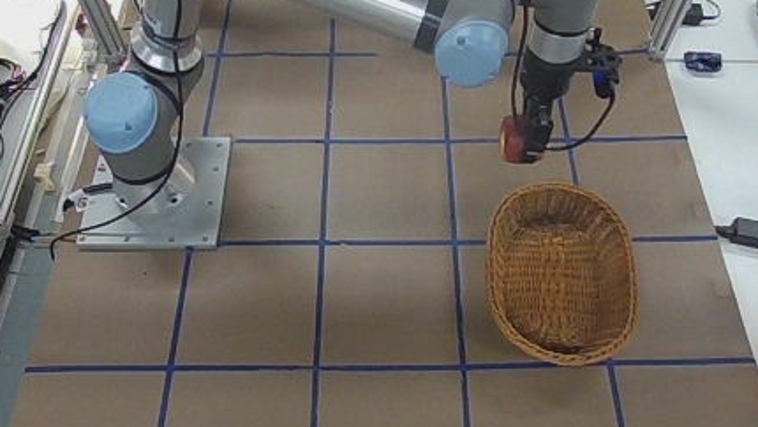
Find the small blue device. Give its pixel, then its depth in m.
(693, 60), 1.494 m
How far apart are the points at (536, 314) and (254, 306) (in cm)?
48.0
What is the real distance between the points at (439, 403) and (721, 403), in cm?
44.6
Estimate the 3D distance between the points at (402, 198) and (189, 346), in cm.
46.9
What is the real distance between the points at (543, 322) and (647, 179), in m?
0.392
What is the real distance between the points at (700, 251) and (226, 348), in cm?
85.0
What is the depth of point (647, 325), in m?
1.093
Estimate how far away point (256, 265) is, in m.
1.163
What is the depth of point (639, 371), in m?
1.057
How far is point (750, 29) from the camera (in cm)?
156.8
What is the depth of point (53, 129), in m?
2.350
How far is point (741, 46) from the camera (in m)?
1.539
